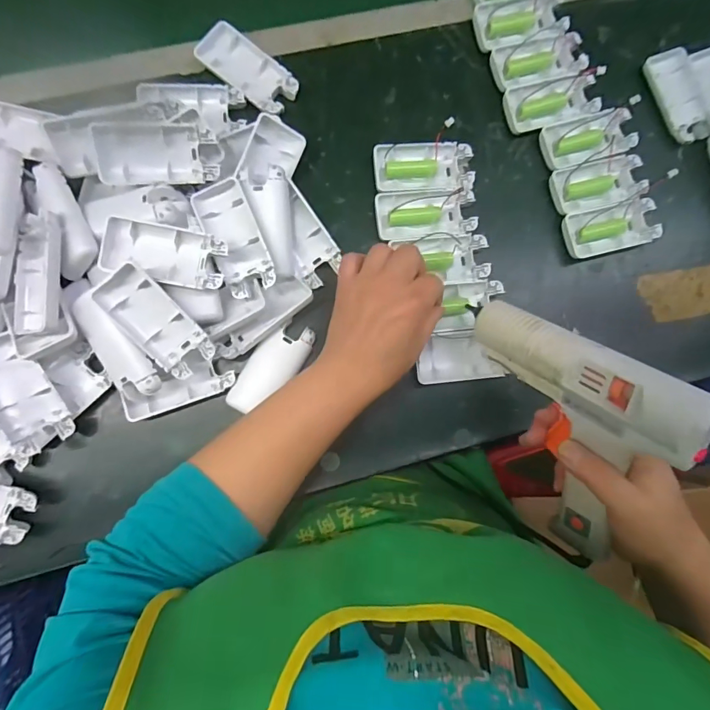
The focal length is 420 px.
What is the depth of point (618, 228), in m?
0.407
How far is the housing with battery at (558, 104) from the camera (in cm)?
42.3
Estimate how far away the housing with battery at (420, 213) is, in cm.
40.0
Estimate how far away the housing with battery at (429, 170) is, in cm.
40.6
